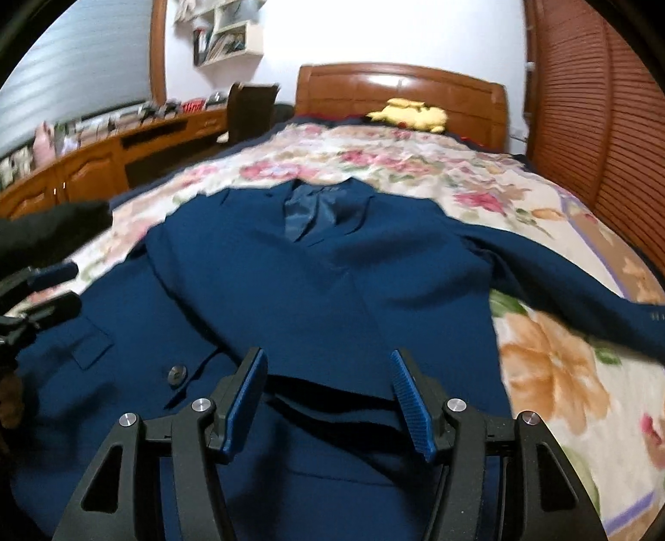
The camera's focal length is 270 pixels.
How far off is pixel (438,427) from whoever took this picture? Estimated at 65 mm.
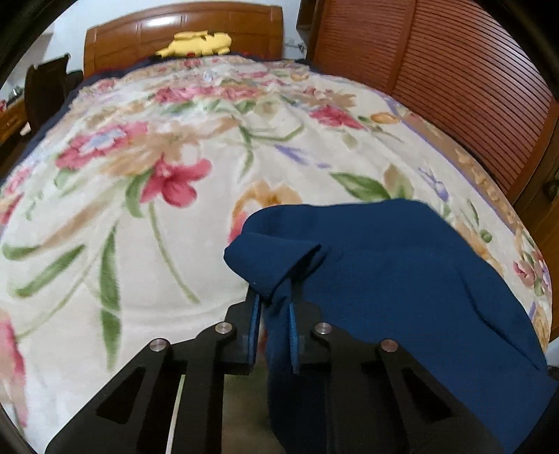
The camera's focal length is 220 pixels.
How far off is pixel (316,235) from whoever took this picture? Estimated at 182 mm.
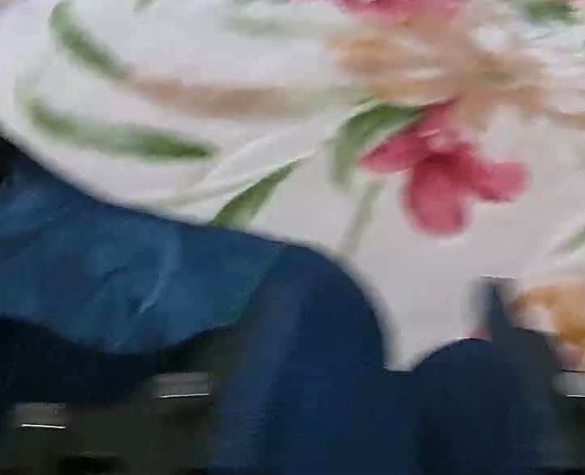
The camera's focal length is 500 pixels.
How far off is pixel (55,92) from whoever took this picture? Estimated at 296 mm.
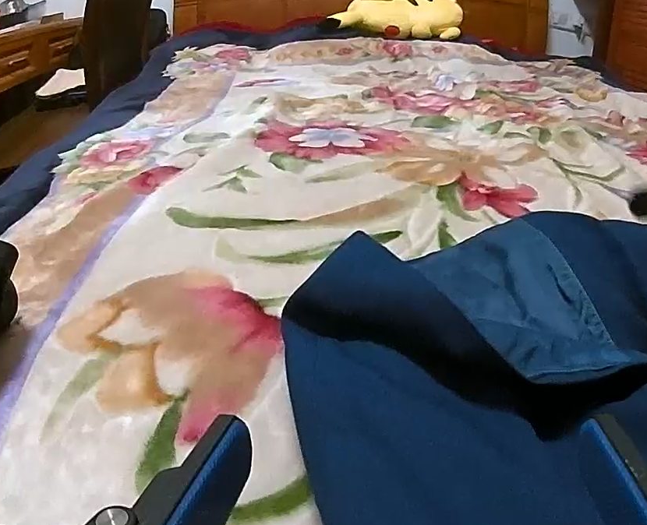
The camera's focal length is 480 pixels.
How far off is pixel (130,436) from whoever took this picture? Estimated at 211 mm.
